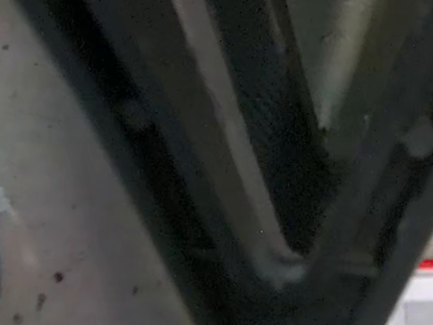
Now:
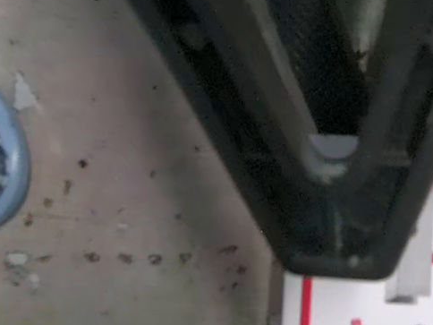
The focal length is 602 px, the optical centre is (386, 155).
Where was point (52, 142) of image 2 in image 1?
[26, 253]
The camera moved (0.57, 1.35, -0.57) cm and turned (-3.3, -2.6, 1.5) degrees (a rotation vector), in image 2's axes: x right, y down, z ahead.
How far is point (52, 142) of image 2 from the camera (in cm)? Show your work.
Match in image 1: (26, 253)
Lens distortion: small, but non-square pixels can throw off triangulation
Depth ≈ 11.5 cm
